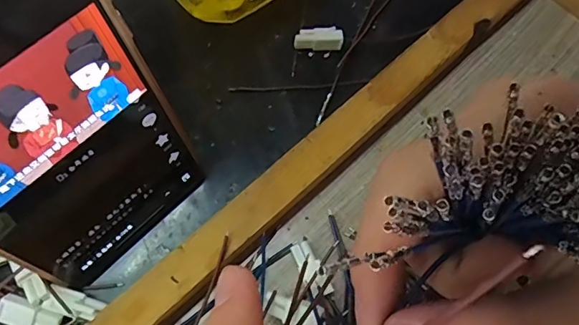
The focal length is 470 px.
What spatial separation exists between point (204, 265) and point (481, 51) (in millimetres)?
191

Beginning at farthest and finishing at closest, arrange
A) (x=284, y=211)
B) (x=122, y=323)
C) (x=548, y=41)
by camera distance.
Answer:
(x=548, y=41) > (x=284, y=211) > (x=122, y=323)

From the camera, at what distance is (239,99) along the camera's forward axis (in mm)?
249

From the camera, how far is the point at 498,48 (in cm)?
26.7

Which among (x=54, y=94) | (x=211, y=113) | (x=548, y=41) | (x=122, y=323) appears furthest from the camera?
(x=548, y=41)

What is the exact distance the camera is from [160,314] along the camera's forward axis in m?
0.190

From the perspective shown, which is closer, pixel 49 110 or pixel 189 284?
pixel 49 110

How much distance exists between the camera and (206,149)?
240mm

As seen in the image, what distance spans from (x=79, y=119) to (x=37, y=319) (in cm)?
9.8

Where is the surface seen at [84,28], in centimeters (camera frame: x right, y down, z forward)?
(-6.0, -3.9, 13.8)

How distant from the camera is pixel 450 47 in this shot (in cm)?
24.1

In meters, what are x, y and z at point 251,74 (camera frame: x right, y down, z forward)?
(-0.020, -0.047, 0.256)

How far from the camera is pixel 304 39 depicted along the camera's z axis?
0.256 metres

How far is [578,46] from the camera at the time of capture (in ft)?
0.890

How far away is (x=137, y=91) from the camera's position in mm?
168

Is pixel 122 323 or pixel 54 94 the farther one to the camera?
pixel 122 323

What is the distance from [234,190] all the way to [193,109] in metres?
0.050

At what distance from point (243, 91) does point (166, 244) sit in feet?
0.288

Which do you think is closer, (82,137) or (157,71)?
(82,137)

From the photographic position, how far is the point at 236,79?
25.4cm

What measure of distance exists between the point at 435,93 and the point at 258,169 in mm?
103

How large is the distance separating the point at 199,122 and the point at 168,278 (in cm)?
8.5

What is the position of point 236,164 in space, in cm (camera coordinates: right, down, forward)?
(-2.6, 0.1, 23.8)
